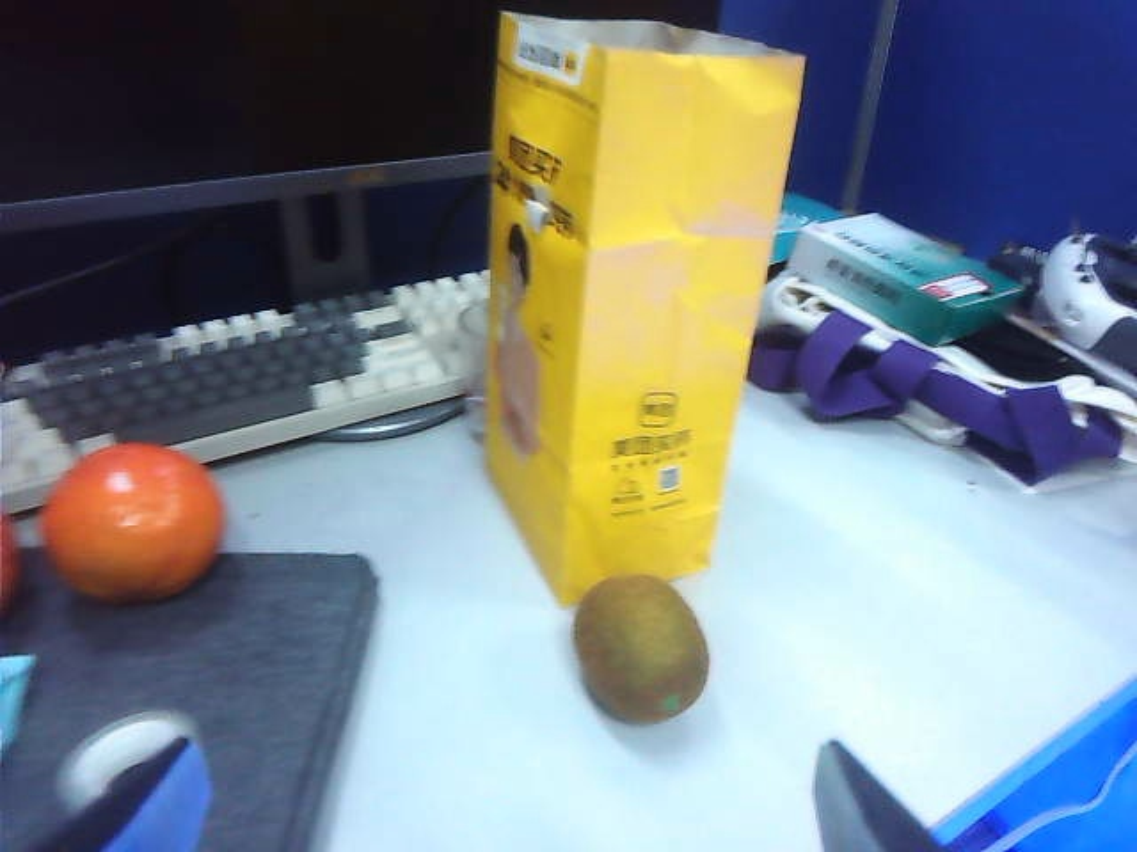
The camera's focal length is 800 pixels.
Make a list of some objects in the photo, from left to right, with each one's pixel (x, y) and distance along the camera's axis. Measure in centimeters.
1. red tomato: [9, 567]; 38.1 cm
2. teal box: [15, 671]; 34.0 cm
3. computer monitor: [118, 109]; 44.7 cm
4. red tomato: [128, 522]; 37.2 cm
5. computer keyboard: [215, 389]; 55.7 cm
6. dark gray mouse pad: [263, 654]; 37.9 cm
7. yellow paper bag: [640, 165]; 33.2 cm
8. brown kiwi fruit: [642, 650]; 35.8 cm
9. teal box: [798, 212]; 84.0 cm
10. teal box: [926, 290]; 60.1 cm
11. purple lanyard: [1031, 433]; 54.9 cm
12. white game controller: [1073, 297]; 62.4 cm

